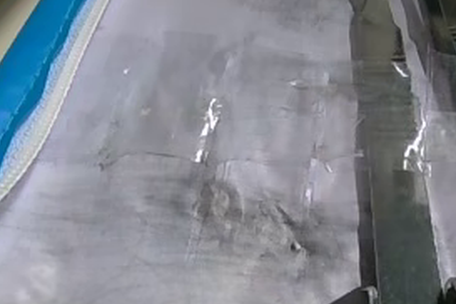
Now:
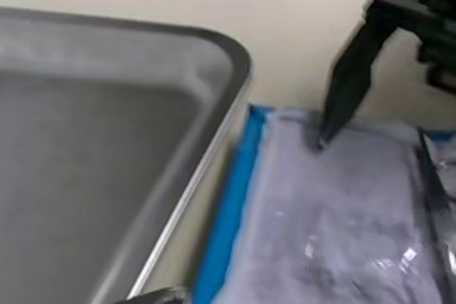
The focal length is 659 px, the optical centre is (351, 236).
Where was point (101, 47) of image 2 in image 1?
out of view
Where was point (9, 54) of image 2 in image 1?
out of view
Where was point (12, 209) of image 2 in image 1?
out of view
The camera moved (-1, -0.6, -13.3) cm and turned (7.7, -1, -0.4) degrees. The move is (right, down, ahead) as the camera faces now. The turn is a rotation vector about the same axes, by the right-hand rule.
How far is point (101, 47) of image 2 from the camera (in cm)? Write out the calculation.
Match in image 1: out of view, so can't triangulate
Estimated depth ≈ 34.3 cm
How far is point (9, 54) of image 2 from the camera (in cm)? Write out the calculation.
Match in image 1: out of view, so can't triangulate
Estimated depth ≈ 35.9 cm
